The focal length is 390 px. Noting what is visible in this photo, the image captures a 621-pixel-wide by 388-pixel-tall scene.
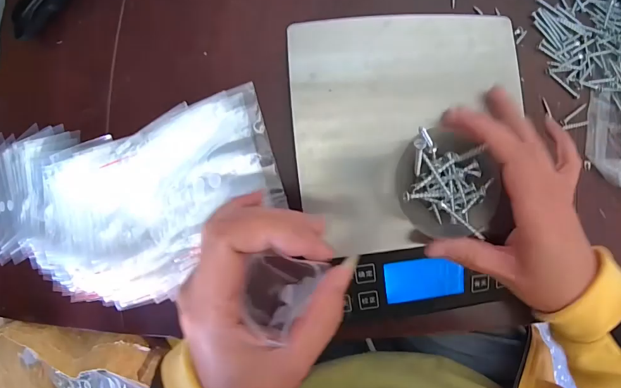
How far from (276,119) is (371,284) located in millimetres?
141

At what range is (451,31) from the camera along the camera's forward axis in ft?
0.793

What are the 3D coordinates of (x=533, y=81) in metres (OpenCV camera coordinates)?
(0.178, -0.099, 0.275)

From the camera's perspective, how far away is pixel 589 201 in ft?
0.889

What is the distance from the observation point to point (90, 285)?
11.82 inches

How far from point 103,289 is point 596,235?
0.440 metres

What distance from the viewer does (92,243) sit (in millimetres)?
299

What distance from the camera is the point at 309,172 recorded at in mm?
255

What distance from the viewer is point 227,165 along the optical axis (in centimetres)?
29.4

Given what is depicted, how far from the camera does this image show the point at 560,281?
19.0 centimetres

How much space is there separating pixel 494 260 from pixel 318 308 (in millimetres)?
113

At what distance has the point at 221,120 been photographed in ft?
0.957

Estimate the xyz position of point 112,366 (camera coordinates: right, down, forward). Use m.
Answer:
(-0.190, 0.145, 0.297)

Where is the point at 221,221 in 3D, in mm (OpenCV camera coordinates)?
(-38, 11, 161)

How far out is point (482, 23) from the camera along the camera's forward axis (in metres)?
0.242

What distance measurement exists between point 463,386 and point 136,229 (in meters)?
0.293
